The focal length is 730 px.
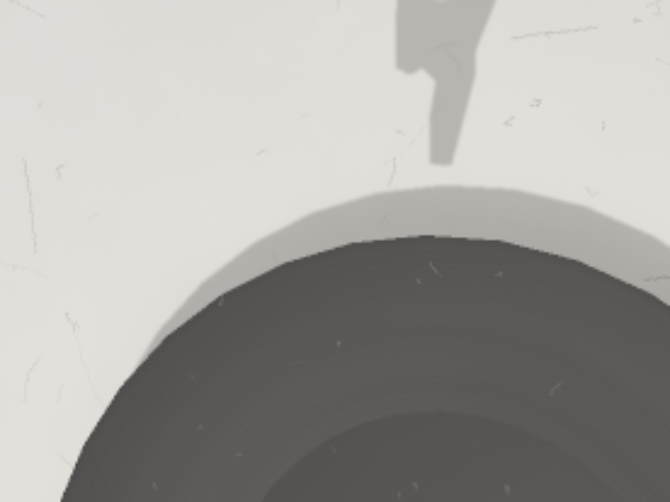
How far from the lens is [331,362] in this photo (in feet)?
0.797

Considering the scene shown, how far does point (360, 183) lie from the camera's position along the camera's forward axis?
25.3 cm

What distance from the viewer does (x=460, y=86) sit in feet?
0.790

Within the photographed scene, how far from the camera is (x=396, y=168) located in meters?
0.248

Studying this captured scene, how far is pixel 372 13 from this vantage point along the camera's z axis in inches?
9.95

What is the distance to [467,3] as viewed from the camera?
241 millimetres
